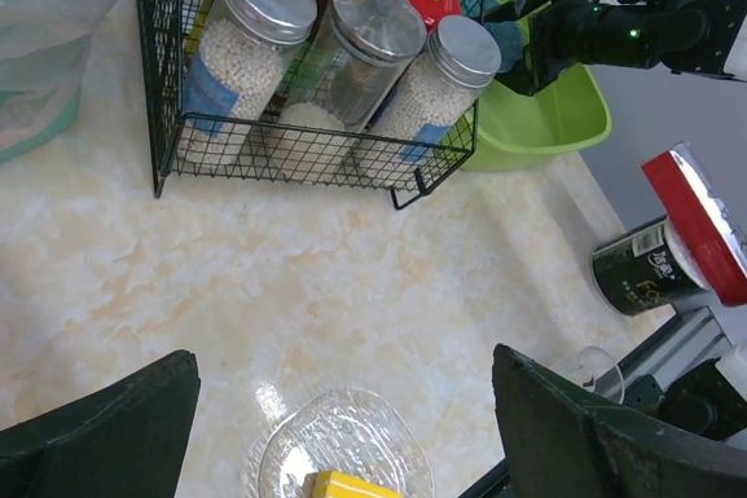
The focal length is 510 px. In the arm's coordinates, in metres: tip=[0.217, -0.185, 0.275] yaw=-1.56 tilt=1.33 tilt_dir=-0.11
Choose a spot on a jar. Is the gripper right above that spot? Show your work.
Jar: at (259, 23)
Where the gripper would land: (188, 458)
Error right in the image ≈ -0.022 m, after correcting for the viewing angle (in raw pixels, the point is right of the landing spot)
Error up in the image ≈ 0.219 m
Image right, in the arm's axes = (cos(yaw), sin(yaw)) = (cos(-1.56), sin(-1.56)) = (0.011, -1.000)
Image up, in the arm's axes = (-sin(yaw), cos(yaw)) = (1.000, 0.011)
Move = error right × image right + error up × image up = -0.022 × (0.011, -1.000) + 0.219 × (1.000, 0.011) = (0.219, 0.024) m
Goal = tip + move = (0.217, -0.185) + (0.219, 0.024) = (0.436, -0.161) m
Distance to move = √(0.219² + 0.024²) = 0.220 m
Lined up (within 0.02 m)? 0.220 ≥ 0.02, so no
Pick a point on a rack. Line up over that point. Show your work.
Rack: at (302, 146)
Where the gripper would land: (188, 458)
Error right in the image ≈ 0.041 m
Error up in the image ≈ 0.228 m
Image right, in the arm's axes = (cos(yaw), sin(yaw)) = (cos(-1.56), sin(-1.56)) = (0.011, -1.000)
Image up, in the arm's axes = (-sin(yaw), cos(yaw)) = (1.000, 0.011)
Move = error right × image right + error up × image up = 0.041 × (0.011, -1.000) + 0.228 × (1.000, 0.011) = (0.228, -0.038) m
Goal = tip + move = (0.217, -0.185) + (0.228, -0.038) = (0.445, -0.223) m
Distance to move = √(0.228² + (-0.038)²) = 0.231 m
Already lined up (within 0.02 m)? 0.231 ≥ 0.02, so no
